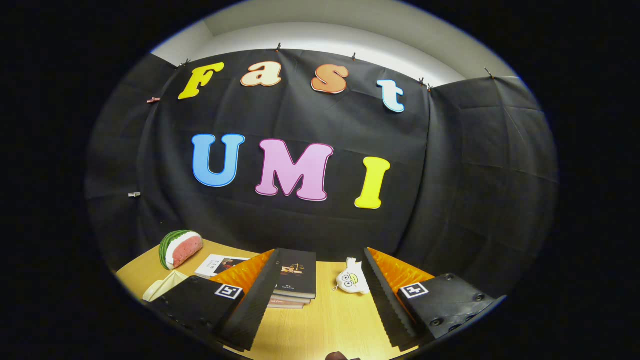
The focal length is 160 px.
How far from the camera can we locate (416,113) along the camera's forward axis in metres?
0.819

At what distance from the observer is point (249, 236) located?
76.7 cm

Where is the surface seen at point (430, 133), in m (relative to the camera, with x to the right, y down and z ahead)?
(0.686, -0.395, 0.851)

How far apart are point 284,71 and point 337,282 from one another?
45.75 inches

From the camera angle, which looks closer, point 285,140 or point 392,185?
point 285,140

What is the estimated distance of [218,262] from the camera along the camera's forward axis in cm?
48.2

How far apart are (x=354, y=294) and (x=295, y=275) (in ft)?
0.826

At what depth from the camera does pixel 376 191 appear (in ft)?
2.777

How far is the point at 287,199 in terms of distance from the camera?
77.4 cm

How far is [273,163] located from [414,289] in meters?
0.758

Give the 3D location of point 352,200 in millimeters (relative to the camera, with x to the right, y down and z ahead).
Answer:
(140, 82, 830)

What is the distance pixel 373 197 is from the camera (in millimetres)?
848

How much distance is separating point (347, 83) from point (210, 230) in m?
1.200

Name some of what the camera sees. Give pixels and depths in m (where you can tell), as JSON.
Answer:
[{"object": "watermelon slice toy", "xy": [180, 248]}, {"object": "wooden table", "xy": [335, 320]}, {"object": "small white plush toy", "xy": [352, 280], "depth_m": 0.489}, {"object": "white booklet", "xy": [217, 265], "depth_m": 0.460}]

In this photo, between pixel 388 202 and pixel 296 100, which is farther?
pixel 388 202

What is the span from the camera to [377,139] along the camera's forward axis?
31.64 inches

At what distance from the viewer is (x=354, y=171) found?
80.9 centimetres

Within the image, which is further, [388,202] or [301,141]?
[388,202]
